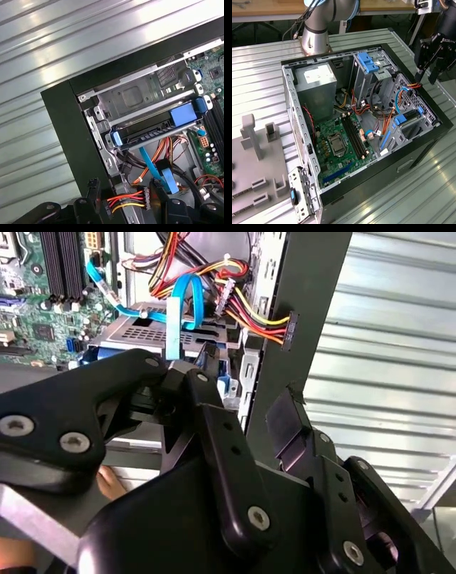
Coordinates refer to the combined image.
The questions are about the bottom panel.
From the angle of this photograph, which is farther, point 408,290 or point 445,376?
point 445,376

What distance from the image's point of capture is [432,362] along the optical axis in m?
0.41

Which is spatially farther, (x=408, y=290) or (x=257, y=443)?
(x=408, y=290)

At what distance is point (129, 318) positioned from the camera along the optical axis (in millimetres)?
284

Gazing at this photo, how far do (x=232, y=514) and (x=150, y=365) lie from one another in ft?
0.21

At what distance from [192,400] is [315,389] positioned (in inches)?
13.97

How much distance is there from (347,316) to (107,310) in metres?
0.30

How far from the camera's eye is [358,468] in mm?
114

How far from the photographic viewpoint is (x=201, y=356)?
144 millimetres

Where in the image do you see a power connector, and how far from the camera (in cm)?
(289, 331), 17.3 cm

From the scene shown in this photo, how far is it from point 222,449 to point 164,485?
18mm

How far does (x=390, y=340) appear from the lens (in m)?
0.39

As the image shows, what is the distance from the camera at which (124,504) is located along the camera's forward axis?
6.0cm

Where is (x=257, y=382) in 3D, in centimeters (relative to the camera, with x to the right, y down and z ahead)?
(2.3, -1.5, 21.6)

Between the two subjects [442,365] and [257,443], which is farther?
[442,365]

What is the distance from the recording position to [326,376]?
41.3 cm

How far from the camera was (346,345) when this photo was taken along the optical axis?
0.39m

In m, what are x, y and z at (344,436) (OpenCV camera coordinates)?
(0.198, 0.060, 0.473)
